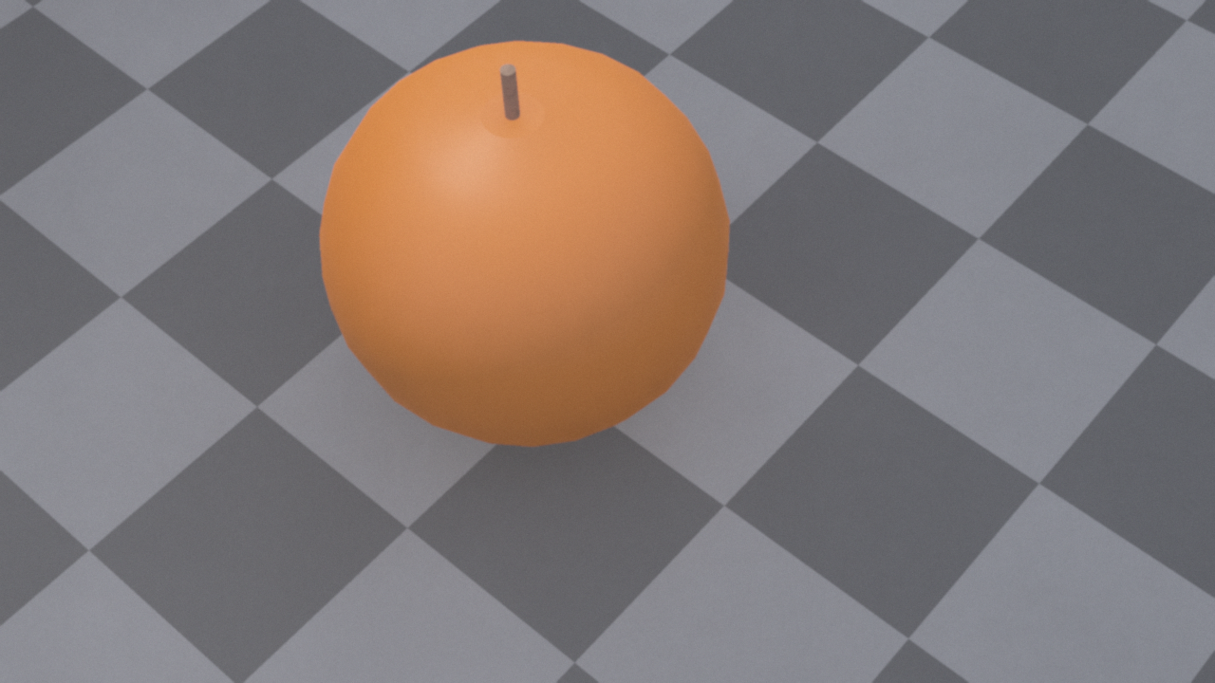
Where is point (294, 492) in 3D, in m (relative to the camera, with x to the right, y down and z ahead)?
(-0.057, 0.028, 0.311)

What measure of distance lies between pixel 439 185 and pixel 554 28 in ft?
0.390

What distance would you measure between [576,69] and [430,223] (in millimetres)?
38

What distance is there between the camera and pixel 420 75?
0.288 m

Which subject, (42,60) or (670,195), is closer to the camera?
(670,195)

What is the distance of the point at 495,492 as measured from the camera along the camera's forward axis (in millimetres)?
310

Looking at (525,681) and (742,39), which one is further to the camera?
(742,39)

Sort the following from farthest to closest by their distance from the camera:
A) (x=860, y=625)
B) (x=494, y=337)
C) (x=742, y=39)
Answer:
1. (x=742, y=39)
2. (x=860, y=625)
3. (x=494, y=337)

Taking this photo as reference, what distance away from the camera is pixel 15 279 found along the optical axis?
0.342 meters

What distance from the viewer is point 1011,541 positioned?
0.988 ft

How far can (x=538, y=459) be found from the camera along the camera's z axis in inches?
12.35

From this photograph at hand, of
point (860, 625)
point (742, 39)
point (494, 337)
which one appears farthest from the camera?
point (742, 39)

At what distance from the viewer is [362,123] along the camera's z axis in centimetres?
29.0

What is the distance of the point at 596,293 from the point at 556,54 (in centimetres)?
4.5

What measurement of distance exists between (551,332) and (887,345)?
0.277 ft

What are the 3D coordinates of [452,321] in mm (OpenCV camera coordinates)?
(-24, -3, 270)

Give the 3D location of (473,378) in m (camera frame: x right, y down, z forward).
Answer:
(-0.022, 0.006, 0.275)

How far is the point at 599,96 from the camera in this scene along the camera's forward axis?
27.9 centimetres

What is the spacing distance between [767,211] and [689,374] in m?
0.043

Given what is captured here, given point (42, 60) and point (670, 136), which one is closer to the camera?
point (670, 136)

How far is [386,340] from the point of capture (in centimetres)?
27.9

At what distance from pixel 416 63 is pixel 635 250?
0.122 m

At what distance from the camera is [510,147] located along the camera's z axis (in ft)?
0.888
